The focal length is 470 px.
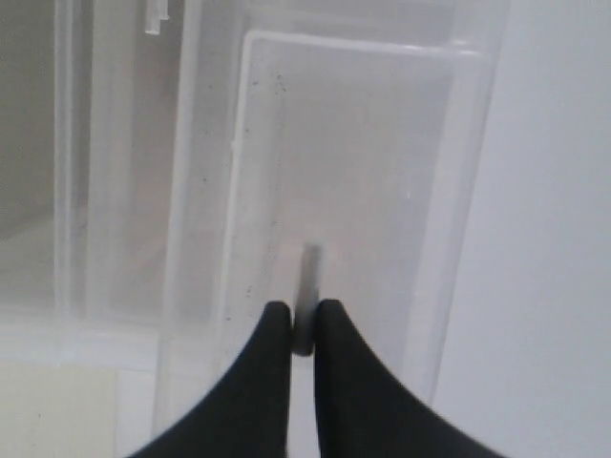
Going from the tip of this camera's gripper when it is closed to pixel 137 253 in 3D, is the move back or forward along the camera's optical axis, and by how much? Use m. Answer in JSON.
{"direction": "forward", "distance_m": 0.118}

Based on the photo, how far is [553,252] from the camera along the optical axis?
437 millimetres

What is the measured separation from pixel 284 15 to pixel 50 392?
334 mm

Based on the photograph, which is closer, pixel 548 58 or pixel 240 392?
pixel 240 392

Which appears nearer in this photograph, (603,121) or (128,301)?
(128,301)

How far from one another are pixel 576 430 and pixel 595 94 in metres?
0.329

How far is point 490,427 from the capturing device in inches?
19.19

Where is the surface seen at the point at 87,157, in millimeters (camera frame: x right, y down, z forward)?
(-102, -24, 222)

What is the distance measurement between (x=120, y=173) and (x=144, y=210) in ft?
0.070

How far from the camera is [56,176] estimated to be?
223 mm

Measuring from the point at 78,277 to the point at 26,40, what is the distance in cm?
11.2

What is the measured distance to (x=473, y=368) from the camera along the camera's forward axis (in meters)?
0.470

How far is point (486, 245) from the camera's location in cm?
43.8

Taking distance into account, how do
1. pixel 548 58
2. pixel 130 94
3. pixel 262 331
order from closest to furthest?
pixel 262 331 → pixel 130 94 → pixel 548 58

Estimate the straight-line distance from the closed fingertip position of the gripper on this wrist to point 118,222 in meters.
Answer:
0.146

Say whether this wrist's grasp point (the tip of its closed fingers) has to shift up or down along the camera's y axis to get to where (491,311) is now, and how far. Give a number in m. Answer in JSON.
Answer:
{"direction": "down", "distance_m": 0.066}

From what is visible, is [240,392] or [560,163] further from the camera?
[560,163]

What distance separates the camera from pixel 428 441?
62mm

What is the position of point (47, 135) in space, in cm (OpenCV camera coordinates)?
(-11.8, -3.4, 21.9)

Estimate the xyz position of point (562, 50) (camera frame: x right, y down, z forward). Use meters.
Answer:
(0.210, -0.130, 0.387)

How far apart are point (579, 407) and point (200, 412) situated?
20.57 inches

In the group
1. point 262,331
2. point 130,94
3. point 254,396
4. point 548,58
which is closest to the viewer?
point 254,396

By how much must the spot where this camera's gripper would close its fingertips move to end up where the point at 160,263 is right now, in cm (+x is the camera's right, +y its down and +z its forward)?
(-7.3, -0.4, 12.2)

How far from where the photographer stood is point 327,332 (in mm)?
99

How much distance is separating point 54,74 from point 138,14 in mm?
47

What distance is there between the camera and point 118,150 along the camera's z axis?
22.2 centimetres

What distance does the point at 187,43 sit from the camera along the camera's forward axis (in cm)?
21.5
